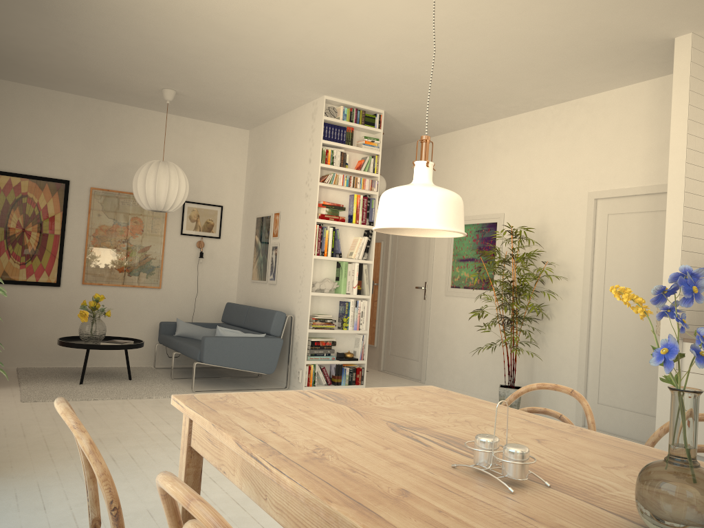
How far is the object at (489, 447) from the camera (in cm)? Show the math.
Endpoints: (507, 406), (549, 485)
Actual size ≈ 16.2 cm
Size in pixels = √((549 − 507)² + (485 − 406)²) = 89 px
Focal length ≈ 610 px
Distance = focal length × actual size / size in pixels = 610 × 16.2 / 89 = 111.0 cm
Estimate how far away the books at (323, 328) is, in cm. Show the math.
Endpoints: (309, 328), (335, 327)
Actual size ≈ 25.7 cm
Size in pixels = √((335 − 309)² + (328 − 327)²) = 26 px
Distance = focal length × actual size / size in pixels = 610 × 25.7 / 26 = 603.0 cm
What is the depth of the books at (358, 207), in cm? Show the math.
Endpoints: (359, 194), (357, 223)
Actual size ≈ 30.1 cm
Size in pixels = √((359 − 357)² + (223 − 194)²) = 29 px
Distance = focal length × actual size / size in pixels = 610 × 30.1 / 29 = 633.1 cm
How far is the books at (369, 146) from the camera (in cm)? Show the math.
Endpoints: (357, 144), (379, 147)
Actual size ≈ 22.8 cm
Size in pixels = √((379 − 357)² + (147 − 144)²) = 22 px
Distance = focal length × actual size / size in pixels = 610 × 22.8 / 22 = 632.2 cm
